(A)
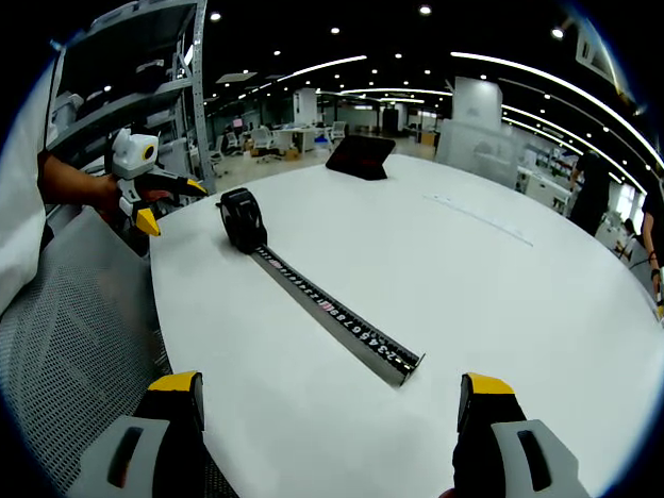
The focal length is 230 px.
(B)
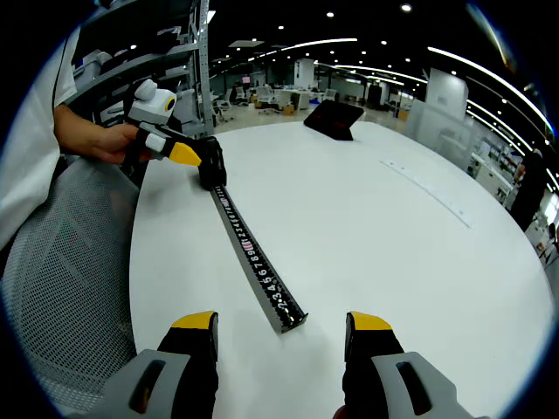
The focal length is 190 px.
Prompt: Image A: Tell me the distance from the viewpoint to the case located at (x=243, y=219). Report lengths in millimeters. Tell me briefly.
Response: Roughly 292 millimeters.

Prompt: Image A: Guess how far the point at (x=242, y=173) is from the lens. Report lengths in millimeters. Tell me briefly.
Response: It's 3560 millimeters away.

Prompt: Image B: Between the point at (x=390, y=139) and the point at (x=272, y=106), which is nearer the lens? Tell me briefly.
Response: The closer one is the point at (x=390, y=139).

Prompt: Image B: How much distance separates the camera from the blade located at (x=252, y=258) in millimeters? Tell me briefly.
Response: 193 millimeters or so.

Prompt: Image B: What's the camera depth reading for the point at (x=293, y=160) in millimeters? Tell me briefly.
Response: 393 millimeters.

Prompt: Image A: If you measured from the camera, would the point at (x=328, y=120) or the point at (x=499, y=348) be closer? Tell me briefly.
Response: The point at (x=499, y=348) is in front.

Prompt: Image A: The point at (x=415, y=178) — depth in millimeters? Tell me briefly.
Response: Maybe 638 millimeters.

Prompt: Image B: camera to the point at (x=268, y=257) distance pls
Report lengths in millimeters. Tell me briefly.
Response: Around 207 millimeters.

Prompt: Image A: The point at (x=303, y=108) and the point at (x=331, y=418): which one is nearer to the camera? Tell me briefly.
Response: The point at (x=331, y=418), it seems.

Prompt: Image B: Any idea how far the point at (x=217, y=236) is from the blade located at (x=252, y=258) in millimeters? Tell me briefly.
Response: Roughly 66 millimeters in a straight line.

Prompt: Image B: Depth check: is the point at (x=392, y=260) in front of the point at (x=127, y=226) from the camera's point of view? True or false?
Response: True

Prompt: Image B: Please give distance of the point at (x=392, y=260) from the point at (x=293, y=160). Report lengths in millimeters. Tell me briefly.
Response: Looks like 290 millimeters.

